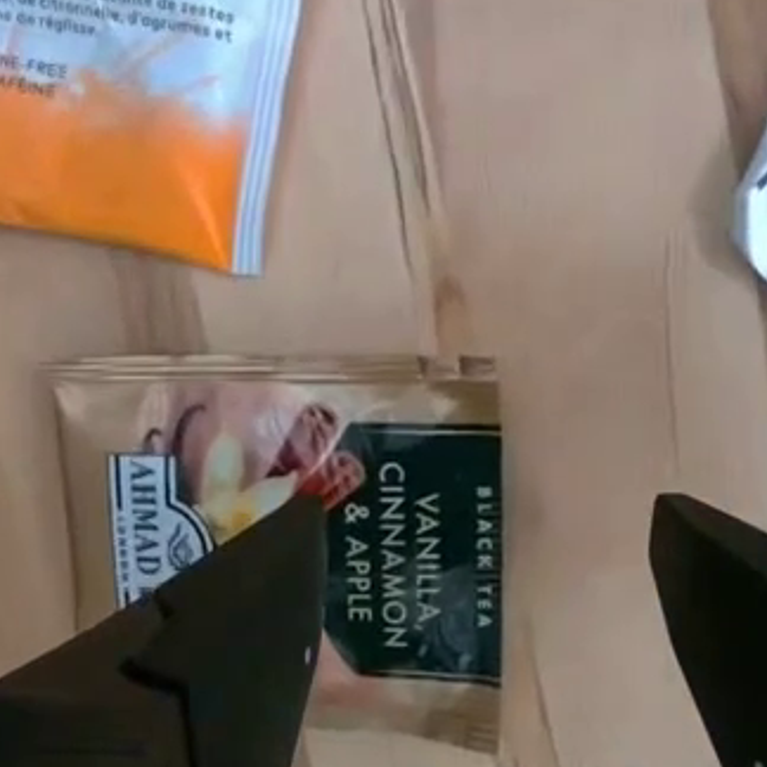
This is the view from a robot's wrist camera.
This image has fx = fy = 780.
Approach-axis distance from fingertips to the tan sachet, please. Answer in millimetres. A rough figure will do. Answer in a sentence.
Along the gripper's pointing direction, the tan sachet lies ahead of the fingertips by 23 millimetres.

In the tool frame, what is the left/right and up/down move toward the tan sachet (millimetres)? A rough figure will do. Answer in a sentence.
Before approaching the tan sachet, the arm must first move 48 millimetres left and 4 millimetres up.

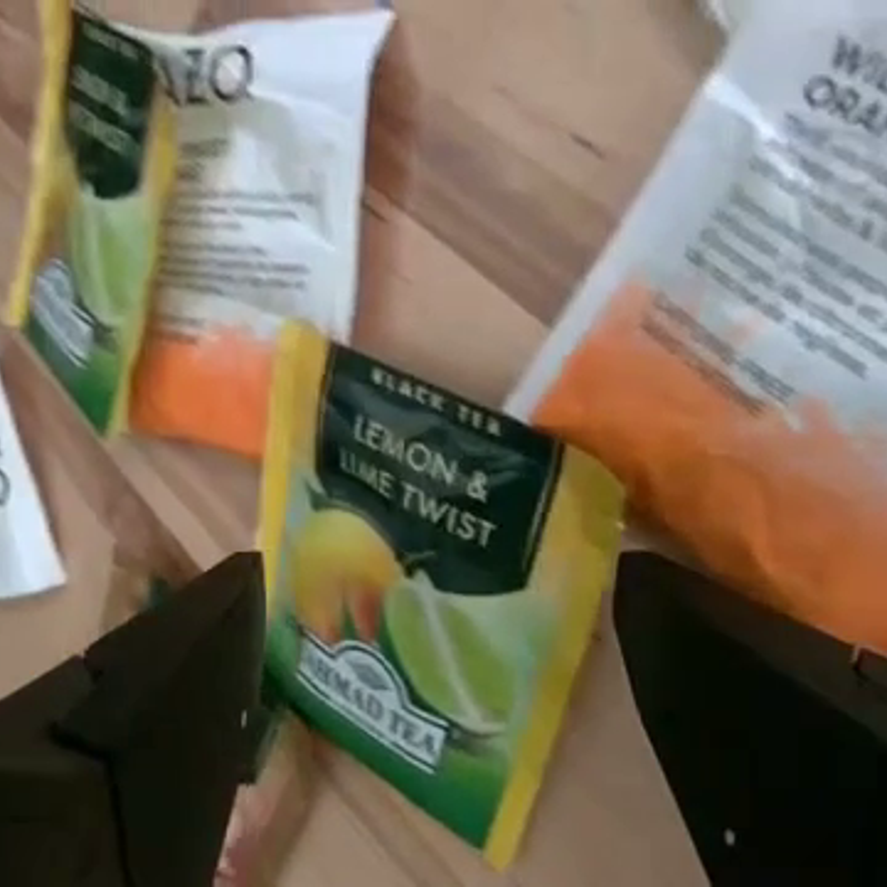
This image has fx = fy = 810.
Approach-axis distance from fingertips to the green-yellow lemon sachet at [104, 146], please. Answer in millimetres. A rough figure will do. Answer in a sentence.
Along the gripper's pointing direction, the green-yellow lemon sachet at [104, 146] lies ahead of the fingertips by 80 millimetres.

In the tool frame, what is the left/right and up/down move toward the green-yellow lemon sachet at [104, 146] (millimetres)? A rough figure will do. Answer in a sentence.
Before approaching the green-yellow lemon sachet at [104, 146], the arm must first move 68 millimetres left and 56 millimetres up.

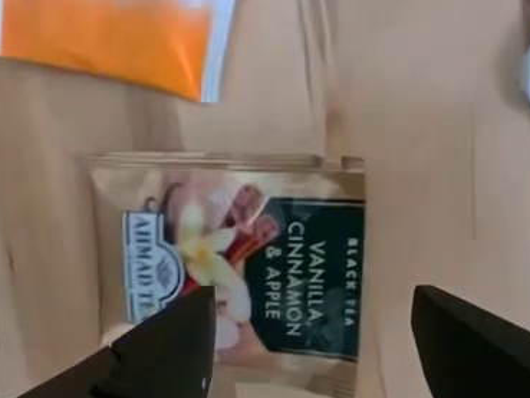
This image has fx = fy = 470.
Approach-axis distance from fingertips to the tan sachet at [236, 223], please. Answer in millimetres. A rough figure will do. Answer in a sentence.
Along the gripper's pointing direction, the tan sachet lies ahead of the fingertips by 22 millimetres.

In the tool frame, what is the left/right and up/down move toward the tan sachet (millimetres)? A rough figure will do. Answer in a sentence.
Before approaching the tan sachet, the arm must first move 22 millimetres left and 12 millimetres up.

